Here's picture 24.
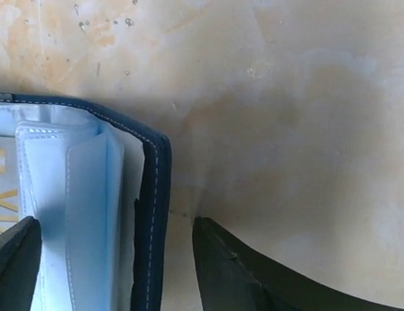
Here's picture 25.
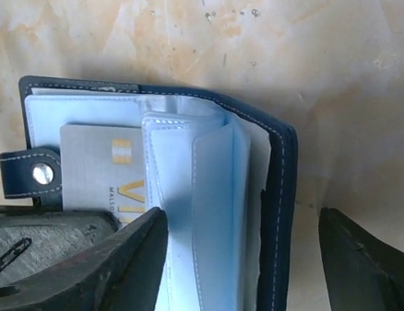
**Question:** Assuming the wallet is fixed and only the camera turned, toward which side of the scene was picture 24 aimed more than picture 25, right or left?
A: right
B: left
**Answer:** A

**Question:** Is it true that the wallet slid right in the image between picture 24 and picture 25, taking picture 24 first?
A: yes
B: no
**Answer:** A

